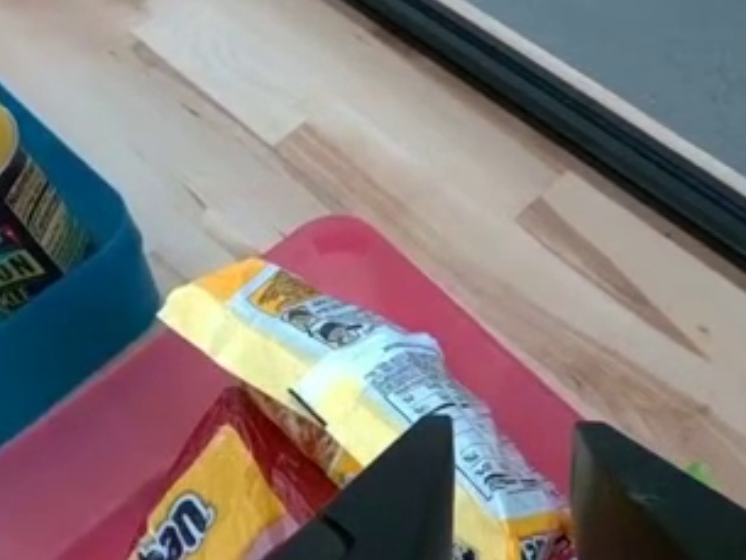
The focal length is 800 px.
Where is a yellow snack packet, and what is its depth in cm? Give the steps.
Pixel: (333, 363)
Edge pixels: (326, 464), (436, 346)
Span in pixels = √((436 - 326)² + (464 - 346)²) = 161 px
Physical span ≈ 4.3 cm
Depth = focal length · physical span / span in pixels = 800 · 4.3 / 161 = 21.4 cm
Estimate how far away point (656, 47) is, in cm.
161.9
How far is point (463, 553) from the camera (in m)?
0.188
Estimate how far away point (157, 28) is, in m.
0.438
